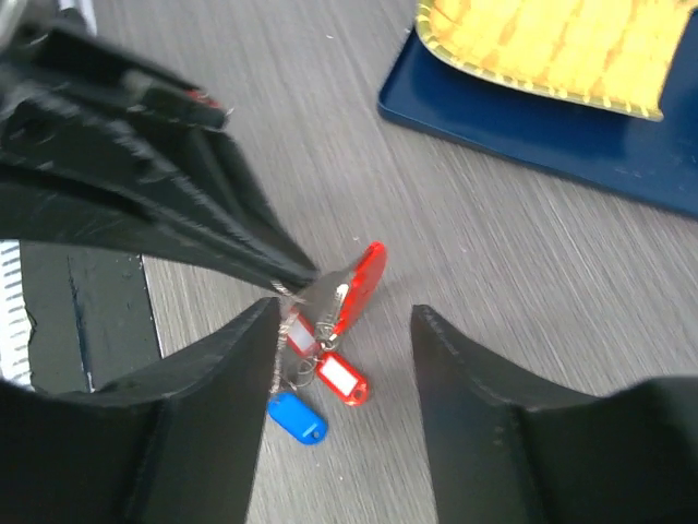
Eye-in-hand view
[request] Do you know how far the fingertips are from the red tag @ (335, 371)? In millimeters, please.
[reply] 154 millimeters
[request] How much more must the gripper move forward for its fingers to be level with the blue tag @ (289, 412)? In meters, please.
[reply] 0.027 meters
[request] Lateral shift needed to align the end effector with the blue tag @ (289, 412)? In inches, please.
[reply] 1.6 inches left
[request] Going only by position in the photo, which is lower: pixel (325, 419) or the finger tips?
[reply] pixel (325, 419)
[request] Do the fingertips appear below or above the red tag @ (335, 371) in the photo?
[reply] above
